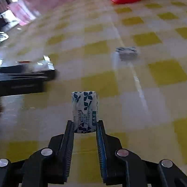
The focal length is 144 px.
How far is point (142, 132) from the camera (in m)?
0.149
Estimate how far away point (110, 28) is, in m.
0.347
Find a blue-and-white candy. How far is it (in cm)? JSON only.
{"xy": [85, 112], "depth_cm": 12.7}
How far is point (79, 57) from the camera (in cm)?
29.2
